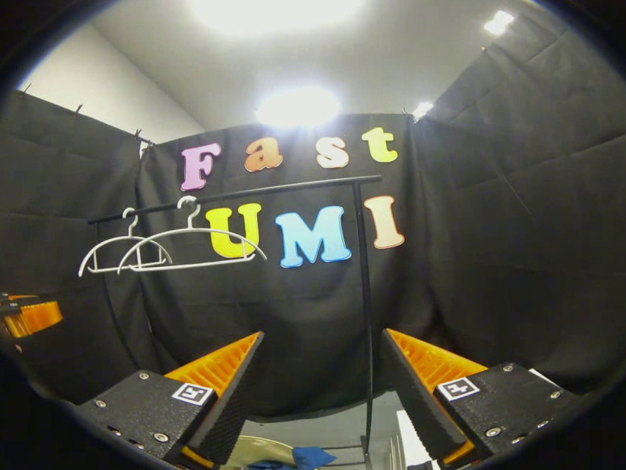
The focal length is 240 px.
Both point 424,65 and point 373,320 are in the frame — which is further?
point 424,65

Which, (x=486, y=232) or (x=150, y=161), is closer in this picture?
(x=486, y=232)

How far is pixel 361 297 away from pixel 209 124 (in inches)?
130.00

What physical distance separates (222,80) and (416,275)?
2.808 meters

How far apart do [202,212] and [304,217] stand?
0.564m

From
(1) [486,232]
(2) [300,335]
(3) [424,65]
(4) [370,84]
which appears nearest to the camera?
(1) [486,232]

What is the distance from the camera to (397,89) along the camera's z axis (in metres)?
2.265

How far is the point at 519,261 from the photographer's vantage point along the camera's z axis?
0.572m

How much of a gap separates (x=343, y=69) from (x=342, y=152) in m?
1.697

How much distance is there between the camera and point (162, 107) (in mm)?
1964

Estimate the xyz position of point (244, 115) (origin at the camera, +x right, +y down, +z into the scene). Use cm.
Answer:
(-96.5, -186.7, 277.8)

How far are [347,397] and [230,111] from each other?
11.702 feet

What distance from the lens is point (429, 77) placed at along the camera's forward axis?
188.2 centimetres

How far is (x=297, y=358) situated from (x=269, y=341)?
0.542 feet

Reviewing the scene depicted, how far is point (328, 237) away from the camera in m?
1.123

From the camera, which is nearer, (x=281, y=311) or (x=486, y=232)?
(x=486, y=232)

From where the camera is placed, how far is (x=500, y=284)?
65.1 cm

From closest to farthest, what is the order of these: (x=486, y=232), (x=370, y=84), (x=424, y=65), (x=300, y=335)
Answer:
(x=486, y=232)
(x=300, y=335)
(x=424, y=65)
(x=370, y=84)

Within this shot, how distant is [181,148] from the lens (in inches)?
47.15

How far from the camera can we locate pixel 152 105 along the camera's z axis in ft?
5.815

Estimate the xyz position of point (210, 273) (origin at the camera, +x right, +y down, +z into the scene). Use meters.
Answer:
(-0.520, 0.225, 1.098)

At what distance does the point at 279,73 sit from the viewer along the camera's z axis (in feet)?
6.540

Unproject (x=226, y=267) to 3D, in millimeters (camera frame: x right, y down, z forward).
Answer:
(-433, 188, 1111)
